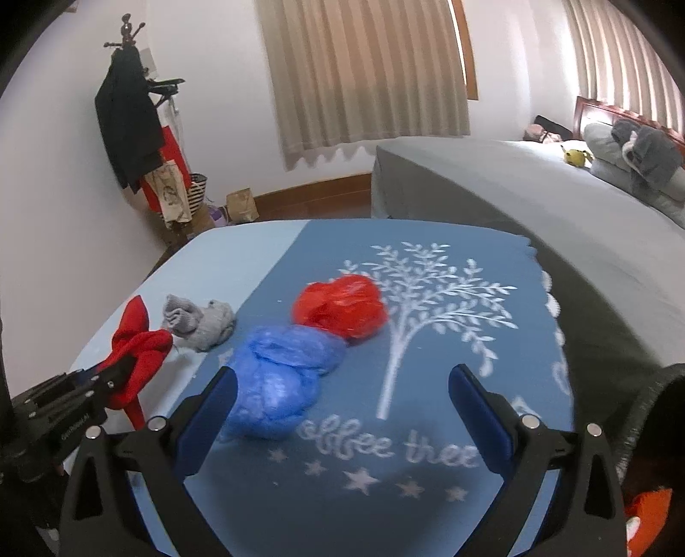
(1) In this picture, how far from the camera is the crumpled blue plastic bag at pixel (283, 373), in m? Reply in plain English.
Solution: Seen from the camera, the crumpled blue plastic bag at pixel (283, 373) lies at a depth of 0.157 m.
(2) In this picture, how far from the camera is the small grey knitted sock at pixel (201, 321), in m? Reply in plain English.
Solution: Seen from the camera, the small grey knitted sock at pixel (201, 321) lies at a depth of 0.211 m.
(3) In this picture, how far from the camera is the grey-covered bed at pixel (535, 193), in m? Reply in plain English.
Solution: Seen from the camera, the grey-covered bed at pixel (535, 193) lies at a depth of 0.555 m.
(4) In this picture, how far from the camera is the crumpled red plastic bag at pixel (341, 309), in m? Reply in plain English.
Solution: Seen from the camera, the crumpled red plastic bag at pixel (341, 309) lies at a depth of 0.183 m.
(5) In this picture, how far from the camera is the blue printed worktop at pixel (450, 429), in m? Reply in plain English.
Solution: Seen from the camera, the blue printed worktop at pixel (450, 429) lies at a depth of 0.141 m.
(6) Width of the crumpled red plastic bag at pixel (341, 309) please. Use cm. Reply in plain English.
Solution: The crumpled red plastic bag at pixel (341, 309) is roughly 4.6 cm across.
